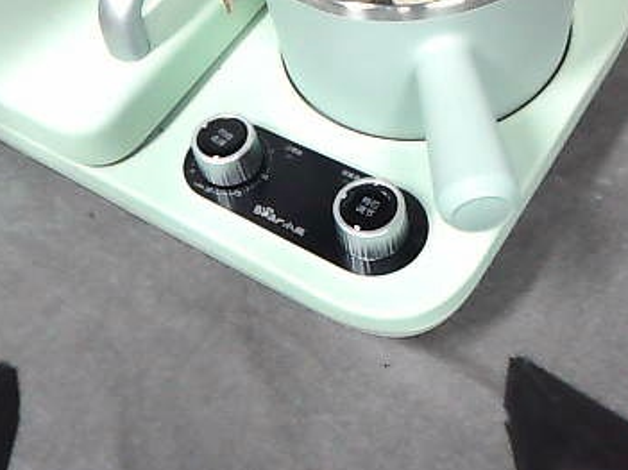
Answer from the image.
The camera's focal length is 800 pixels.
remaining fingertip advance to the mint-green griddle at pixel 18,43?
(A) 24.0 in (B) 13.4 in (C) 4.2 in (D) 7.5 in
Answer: (B) 13.4 in
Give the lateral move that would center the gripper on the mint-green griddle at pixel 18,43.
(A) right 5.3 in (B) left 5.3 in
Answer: (B) left 5.3 in
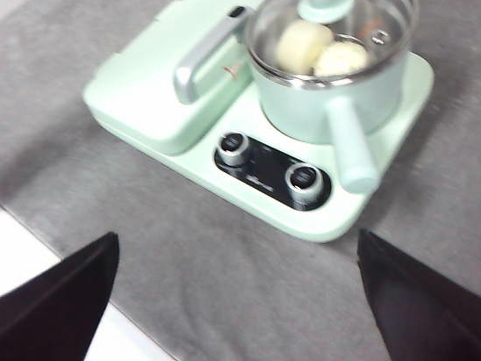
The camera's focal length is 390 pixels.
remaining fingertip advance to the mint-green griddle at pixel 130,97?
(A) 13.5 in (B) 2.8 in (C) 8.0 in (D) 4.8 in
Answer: (A) 13.5 in
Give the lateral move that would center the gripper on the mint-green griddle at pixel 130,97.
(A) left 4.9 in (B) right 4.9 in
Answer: (A) left 4.9 in
